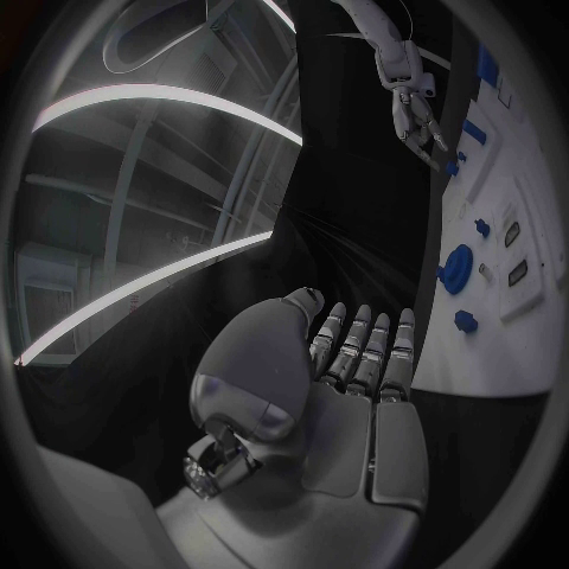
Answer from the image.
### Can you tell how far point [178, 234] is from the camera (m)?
roughly 2.119 meters

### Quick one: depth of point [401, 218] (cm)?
roughly 100.0 centimeters

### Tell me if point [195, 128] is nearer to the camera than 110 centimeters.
nope

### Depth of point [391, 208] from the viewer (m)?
roughly 1.040 meters

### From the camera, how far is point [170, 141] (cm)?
roughly 133.6 centimeters

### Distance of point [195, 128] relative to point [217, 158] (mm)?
roughly 545 millimeters

